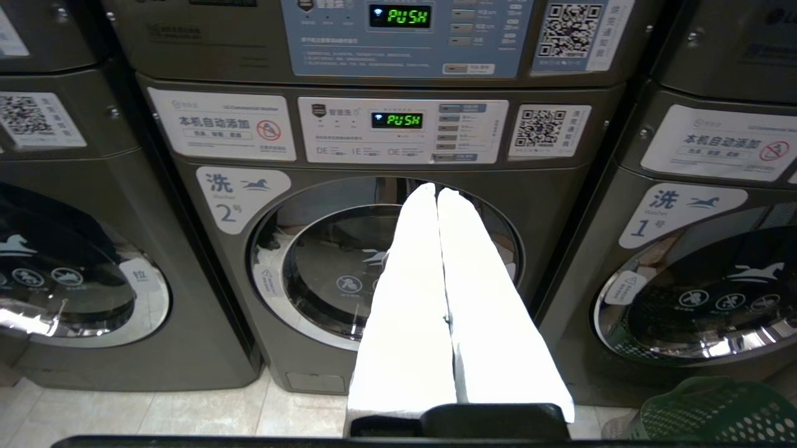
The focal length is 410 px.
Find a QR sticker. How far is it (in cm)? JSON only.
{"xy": [571, 20], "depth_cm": 47.8}
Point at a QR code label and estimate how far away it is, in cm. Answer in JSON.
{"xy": [549, 123], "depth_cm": 57.9}
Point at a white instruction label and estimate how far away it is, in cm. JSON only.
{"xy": [220, 125], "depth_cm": 56.9}
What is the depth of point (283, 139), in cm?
58.2
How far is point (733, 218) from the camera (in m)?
0.67
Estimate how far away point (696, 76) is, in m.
0.52
